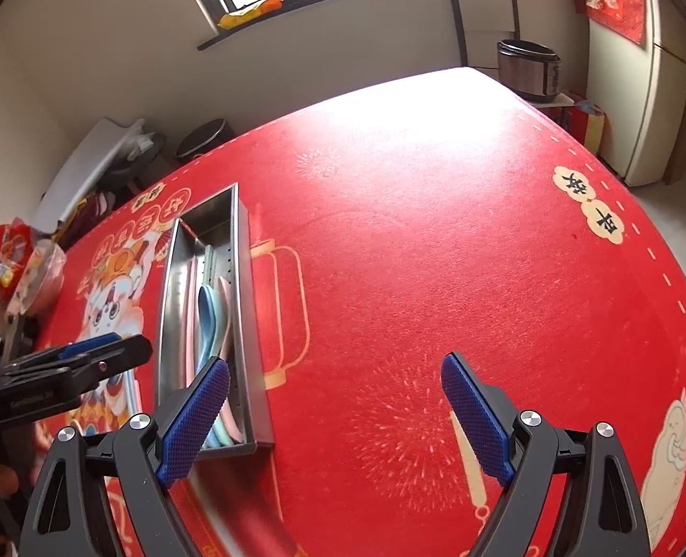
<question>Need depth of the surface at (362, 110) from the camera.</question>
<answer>About 0.412 m</answer>
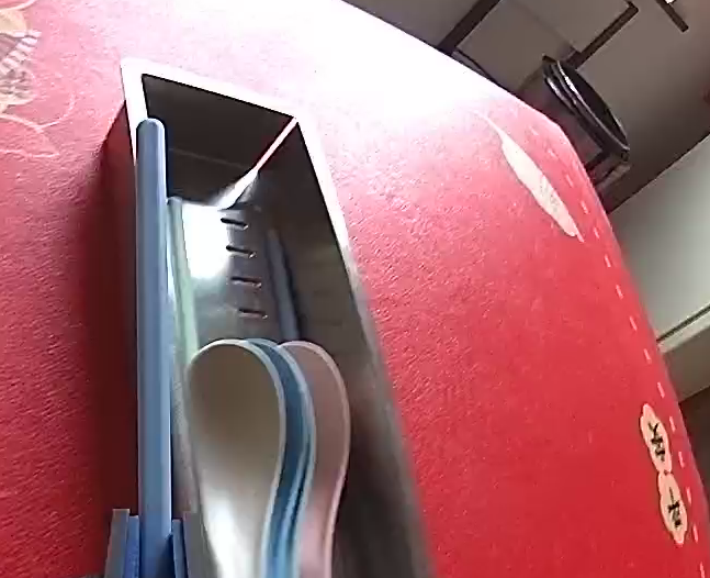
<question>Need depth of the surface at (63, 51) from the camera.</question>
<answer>About 0.303 m</answer>
